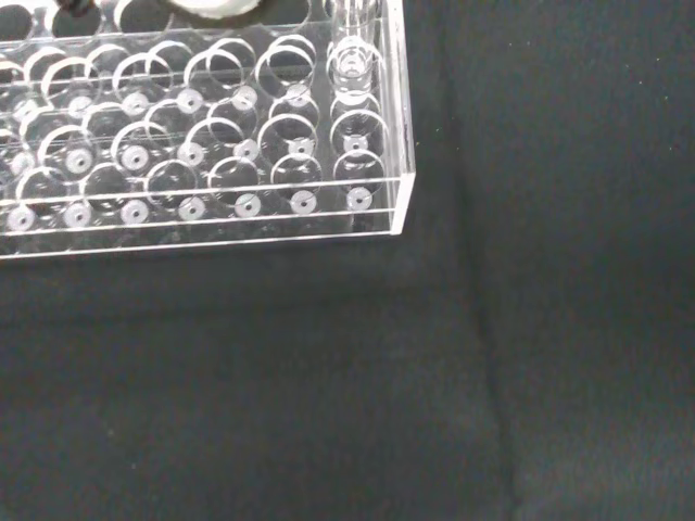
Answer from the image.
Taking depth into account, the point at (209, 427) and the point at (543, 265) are 155 mm apart.
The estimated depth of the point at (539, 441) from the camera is 268 mm.
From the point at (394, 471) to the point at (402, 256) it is 88 mm.
